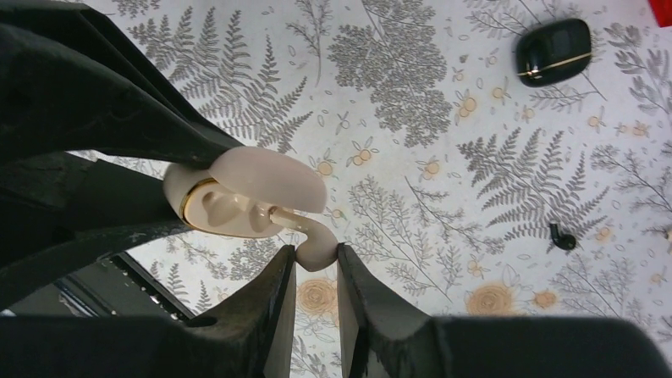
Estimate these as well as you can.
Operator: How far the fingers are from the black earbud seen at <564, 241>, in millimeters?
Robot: 290 millimeters
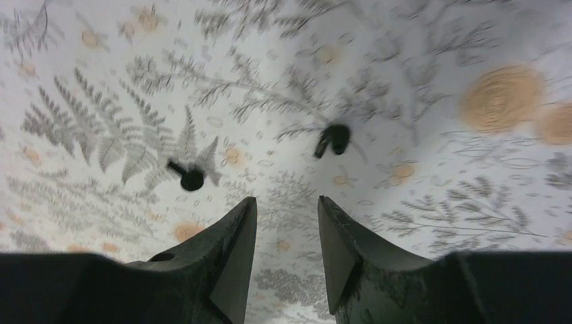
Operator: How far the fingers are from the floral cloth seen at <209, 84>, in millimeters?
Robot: 85 millimeters
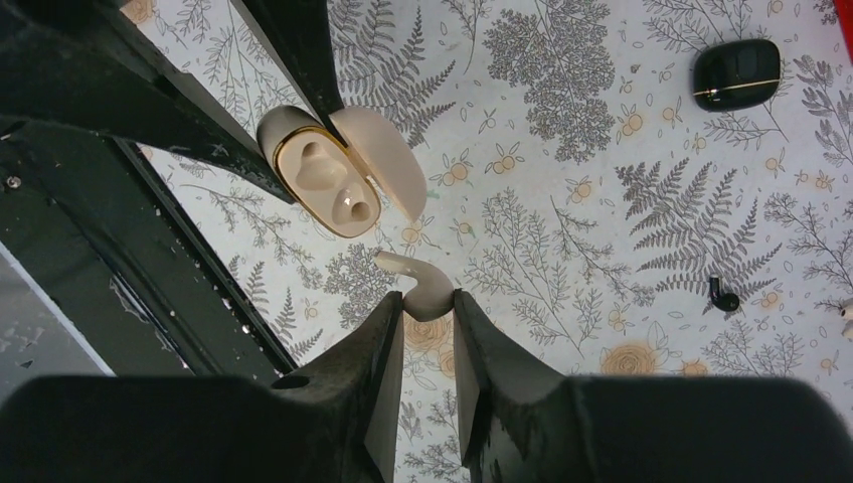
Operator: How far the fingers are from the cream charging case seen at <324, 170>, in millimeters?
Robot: 56 millimeters
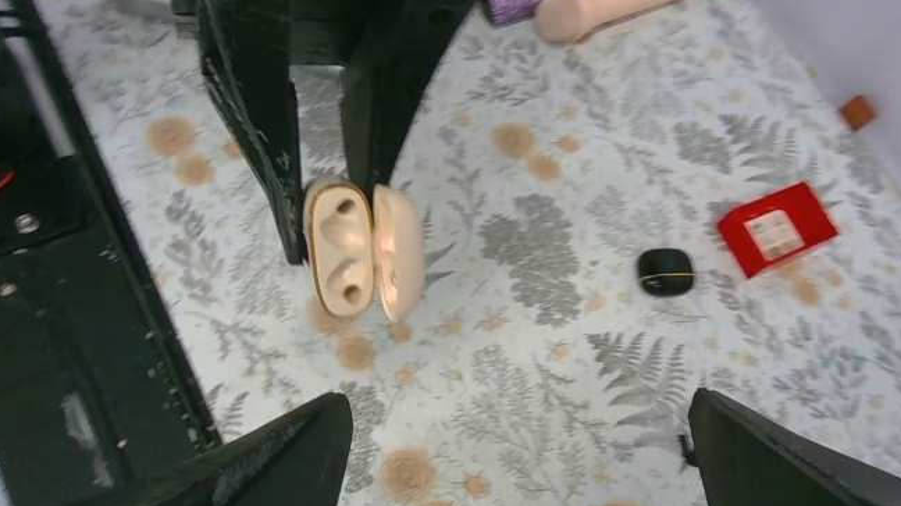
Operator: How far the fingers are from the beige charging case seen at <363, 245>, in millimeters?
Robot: 109 millimeters
